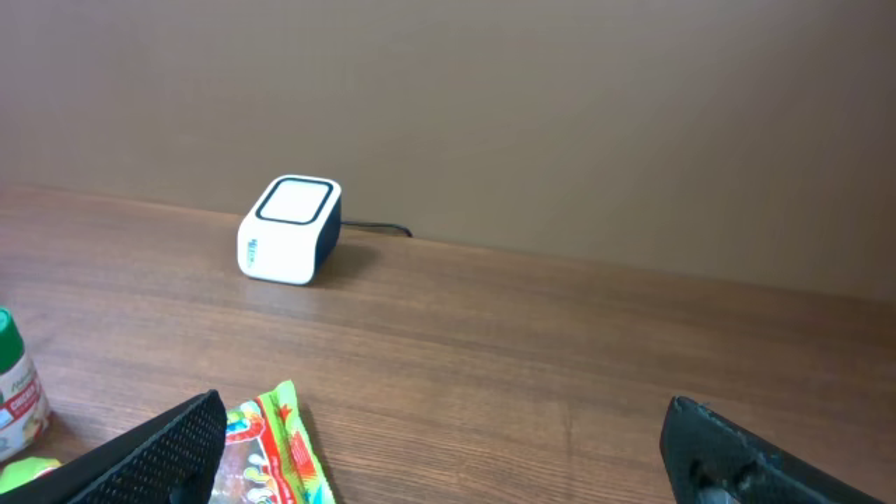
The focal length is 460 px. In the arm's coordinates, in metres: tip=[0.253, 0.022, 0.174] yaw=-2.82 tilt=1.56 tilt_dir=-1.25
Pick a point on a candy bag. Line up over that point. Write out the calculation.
Candy bag: at (269, 469)
Going straight down, the gripper lands: below the image
Offset right in the image: about -0.086 m
Offset up in the image: about 0.108 m
Image right, in the arm's axes = (cos(yaw), sin(yaw)) = (cos(-2.82), sin(-2.82)) = (-0.949, -0.316)
Image up, in the arm's axes = (-sin(yaw), cos(yaw)) = (0.316, -0.949)
Move = offset right * image right + offset up * image up = -0.086 * (-0.949, -0.316) + 0.108 * (0.316, -0.949) = (0.116, -0.075) m
New position = tip + move = (0.253, 0.022) + (0.116, -0.075) = (0.369, -0.053) m
Distance to move = sqrt(0.116^2 + (-0.075)^2) = 0.138 m
Lined up before moving (within 0.02 m)? 0.138 >= 0.02, so no
